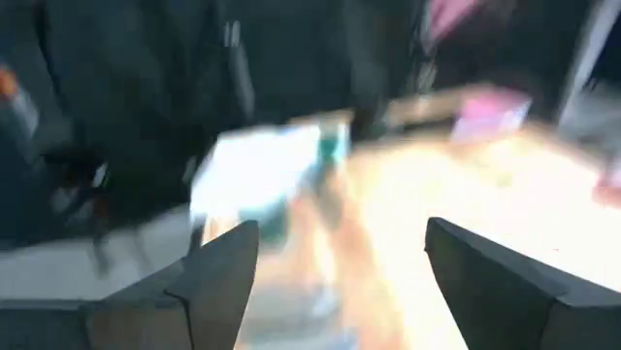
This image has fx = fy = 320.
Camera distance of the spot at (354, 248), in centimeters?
Looks like 46.2 centimeters.

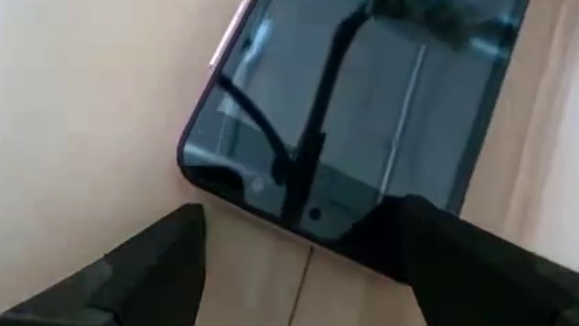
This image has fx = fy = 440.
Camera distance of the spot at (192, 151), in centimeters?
Looks like 10.2 centimeters.

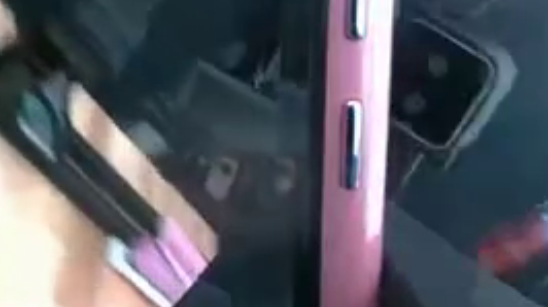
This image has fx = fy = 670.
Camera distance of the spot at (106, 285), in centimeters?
Looks like 65.4 centimeters.

